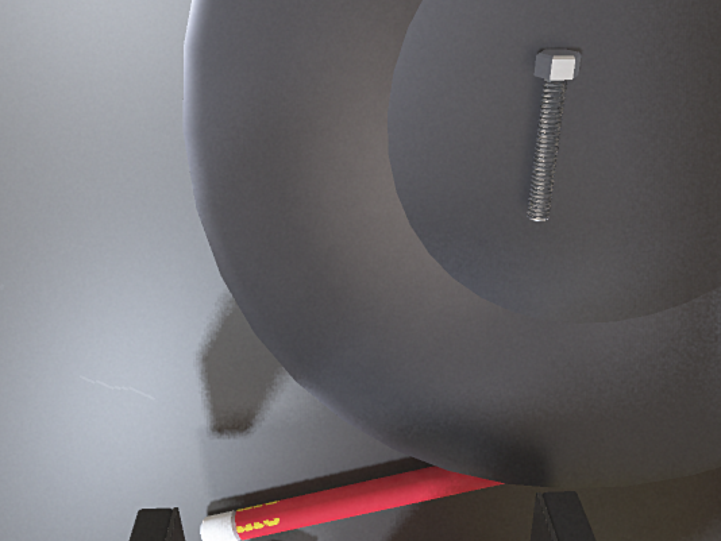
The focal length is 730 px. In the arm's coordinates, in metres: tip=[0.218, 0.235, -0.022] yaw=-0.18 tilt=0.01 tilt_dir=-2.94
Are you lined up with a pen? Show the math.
Pen: pixel (338, 503)
Going straight down, the gripper lands at: (356, 454)
Offset right in the image ≈ -0.004 m
Offset up in the image ≈ -0.009 m
Image right, in the arm's axes = (cos(yaw), sin(yaw)) = (cos(-0.18), sin(-0.18)) = (0.984, -0.179)
Image up, in the arm's axes = (-sin(yaw), cos(yaw)) = (0.179, 0.984)
Move = offset right × image right + offset up × image up = -0.004 × (0.984, -0.179) + (-0.009) × (0.179, 0.984) = (-0.006, -0.008) m
Target = tip + move = (0.218, 0.235) + (-0.006, -0.008) = (0.212, 0.227) m
Distance to move = √((-0.006)² + (-0.008)²) = 0.010 m
Lined up (within 0.02 m)? 0.010 < 0.02, so yes
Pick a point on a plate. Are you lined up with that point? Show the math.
Plate: pixel (650, 254)
Going straight down, the gripper lands at: (356, 454)
Offset right in the image ≈ 0.058 m
Offset up in the image ≈ 0.051 m
Image right, in the arm's axes = (cos(yaw), sin(yaw)) = (cos(-0.18), sin(-0.18)) = (0.984, -0.179)
Image up, in the arm's axes = (-sin(yaw), cos(yaw)) = (0.179, 0.984)
Move = offset right × image right + offset up × image up = 0.058 × (0.984, -0.179) + 0.051 × (0.179, 0.984) = (0.066, 0.040) m
Target = tip + move = (0.218, 0.235) + (0.066, 0.040) = (0.284, 0.275) m
Distance to move = √(0.066² + 0.040²) = 0.077 m
Lined up (within 0.02 m)? 0.077 ≥ 0.02, so no
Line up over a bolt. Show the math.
Bolt: pixel (550, 124)
Going straight down, the gripper lands at: (356, 454)
Offset right in the image ≈ 0.035 m
Offset up in the image ≈ 0.078 m
Image right, in the arm's axes = (cos(yaw), sin(yaw)) = (cos(-0.18), sin(-0.18)) = (0.984, -0.179)
Image up, in the arm's axes = (-sin(yaw), cos(yaw)) = (0.179, 0.984)
Move = offset right × image right + offset up × image up = 0.035 × (0.984, -0.179) + 0.078 × (0.179, 0.984) = (0.048, 0.070) m
Target = tip + move = (0.218, 0.235) + (0.048, 0.070) = (0.266, 0.305) m
Distance to move = √(0.048² + 0.070²) = 0.085 m
Already lined up (within 0.02 m)? 0.085 ≥ 0.02, so no
